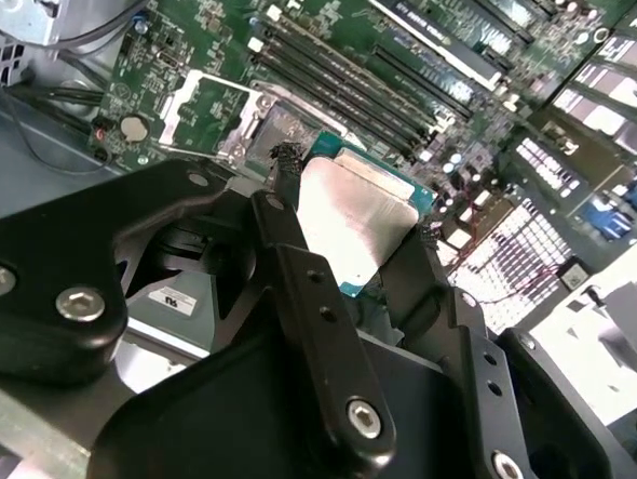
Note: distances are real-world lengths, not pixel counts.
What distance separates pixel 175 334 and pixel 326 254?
0.478 feet

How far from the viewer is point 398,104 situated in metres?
0.322

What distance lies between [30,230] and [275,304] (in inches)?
1.73

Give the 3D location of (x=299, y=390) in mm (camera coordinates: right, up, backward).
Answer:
(-3, -24, -68)

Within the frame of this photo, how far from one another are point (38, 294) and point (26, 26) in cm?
23.6

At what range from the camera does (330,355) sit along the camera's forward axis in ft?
0.229

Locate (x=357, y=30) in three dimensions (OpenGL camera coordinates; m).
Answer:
(0.027, 0.145, -0.297)

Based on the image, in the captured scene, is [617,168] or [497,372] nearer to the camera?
[497,372]

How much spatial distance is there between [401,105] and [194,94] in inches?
6.15

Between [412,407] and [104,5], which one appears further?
[104,5]

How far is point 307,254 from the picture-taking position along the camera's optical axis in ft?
0.303

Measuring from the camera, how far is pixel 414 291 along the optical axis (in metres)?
0.135

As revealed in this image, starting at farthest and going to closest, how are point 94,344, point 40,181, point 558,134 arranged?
point 40,181, point 558,134, point 94,344

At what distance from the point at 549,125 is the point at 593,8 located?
85 millimetres

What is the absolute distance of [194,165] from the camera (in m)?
0.111

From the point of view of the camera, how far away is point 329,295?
8.4cm

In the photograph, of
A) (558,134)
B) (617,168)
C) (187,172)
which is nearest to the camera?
(187,172)

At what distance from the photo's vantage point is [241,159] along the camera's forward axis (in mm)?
347

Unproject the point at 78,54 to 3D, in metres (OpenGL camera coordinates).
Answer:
(-0.183, 0.141, -0.322)

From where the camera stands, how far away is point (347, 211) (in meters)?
0.144

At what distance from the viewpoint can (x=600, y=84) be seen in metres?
0.317

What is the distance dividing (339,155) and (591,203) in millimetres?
182

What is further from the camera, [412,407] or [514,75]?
[514,75]
